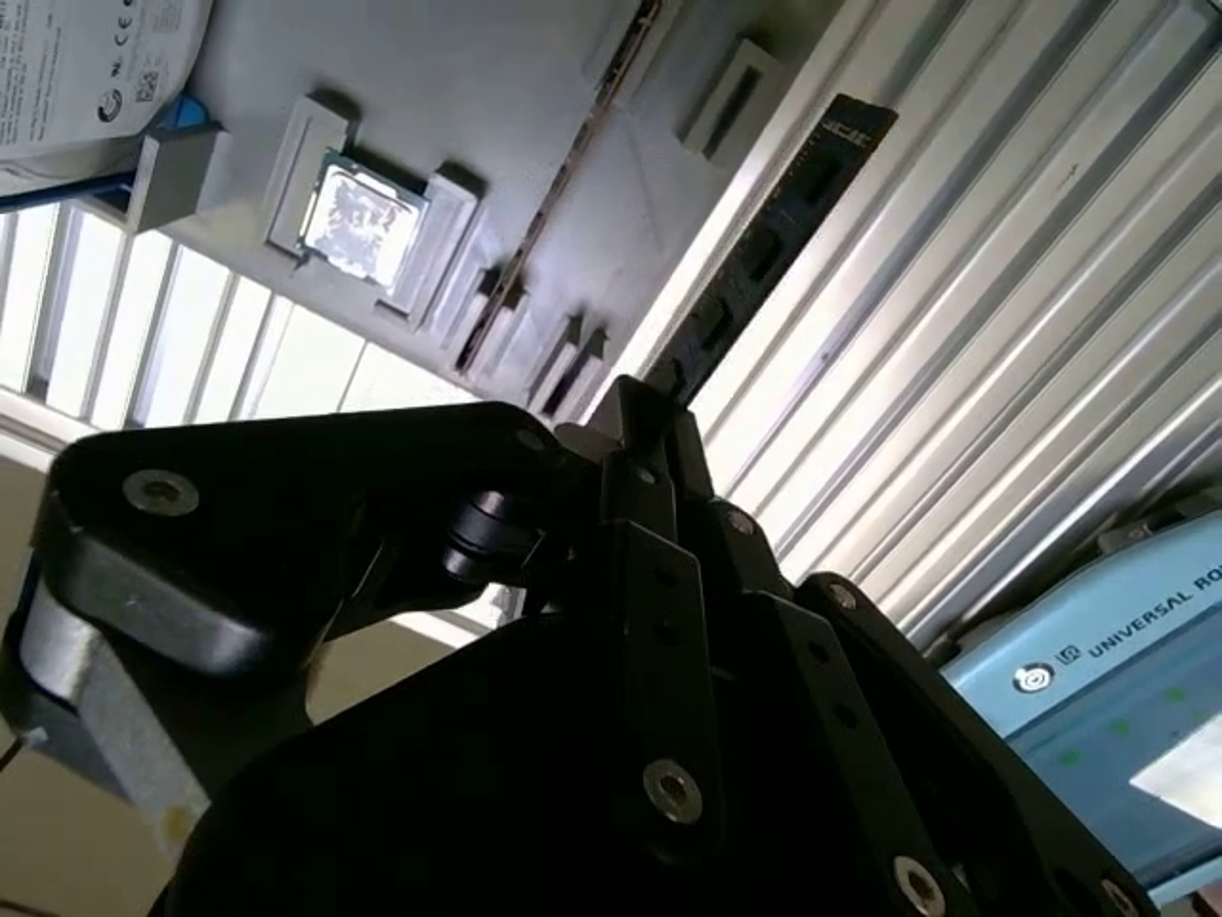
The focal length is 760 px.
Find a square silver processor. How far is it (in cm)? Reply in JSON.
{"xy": [363, 220], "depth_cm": 25.8}
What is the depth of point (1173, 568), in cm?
29.8
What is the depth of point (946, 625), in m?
0.362
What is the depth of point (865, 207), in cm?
26.8
